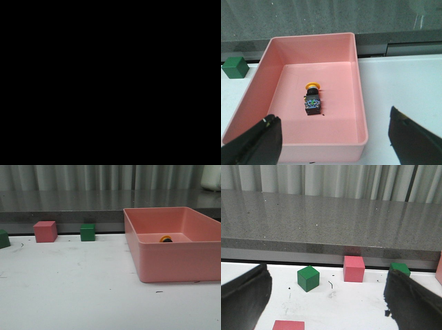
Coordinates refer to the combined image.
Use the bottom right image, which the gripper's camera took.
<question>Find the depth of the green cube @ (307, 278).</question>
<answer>479 mm</answer>
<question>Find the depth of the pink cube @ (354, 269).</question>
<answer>523 mm</answer>
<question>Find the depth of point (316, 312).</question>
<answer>441 mm</answer>
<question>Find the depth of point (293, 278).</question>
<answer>546 mm</answer>
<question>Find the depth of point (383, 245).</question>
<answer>581 mm</answer>
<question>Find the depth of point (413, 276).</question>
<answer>592 mm</answer>
